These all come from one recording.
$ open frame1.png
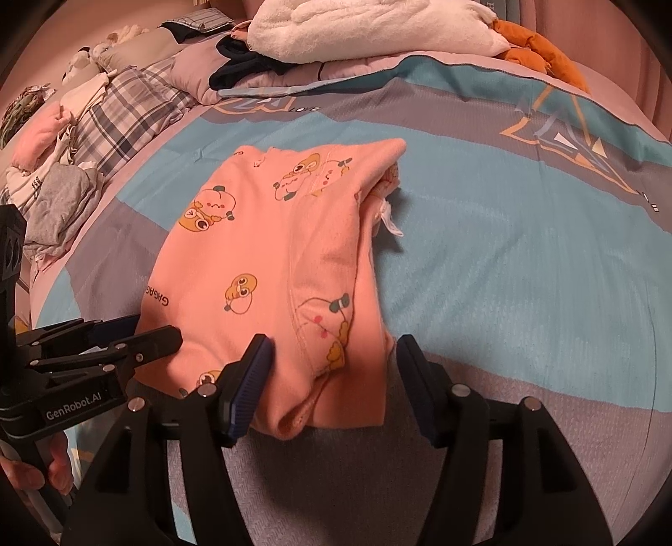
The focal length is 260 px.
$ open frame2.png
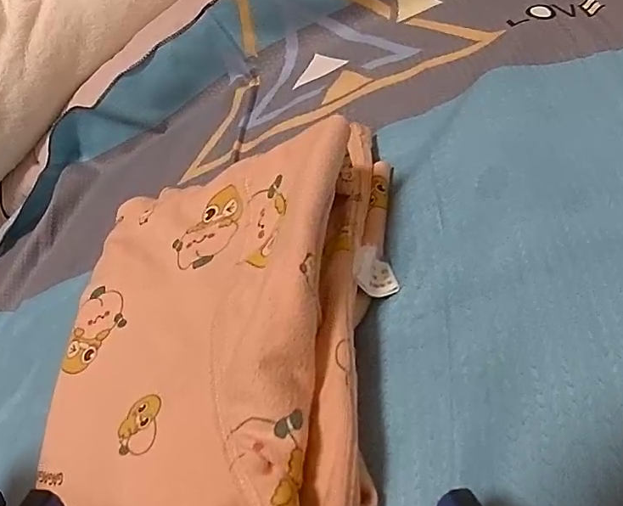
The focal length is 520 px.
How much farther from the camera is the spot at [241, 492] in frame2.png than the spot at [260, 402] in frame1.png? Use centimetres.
4.3 centimetres

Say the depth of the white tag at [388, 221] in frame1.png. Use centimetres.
14.5 centimetres

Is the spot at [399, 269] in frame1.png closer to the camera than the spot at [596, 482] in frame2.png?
No

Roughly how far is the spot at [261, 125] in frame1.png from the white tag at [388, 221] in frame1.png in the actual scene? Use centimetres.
32.6 centimetres

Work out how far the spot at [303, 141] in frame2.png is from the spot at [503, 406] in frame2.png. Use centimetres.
13.5 centimetres

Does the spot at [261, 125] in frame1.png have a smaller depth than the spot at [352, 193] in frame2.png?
No

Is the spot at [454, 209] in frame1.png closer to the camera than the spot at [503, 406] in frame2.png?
No

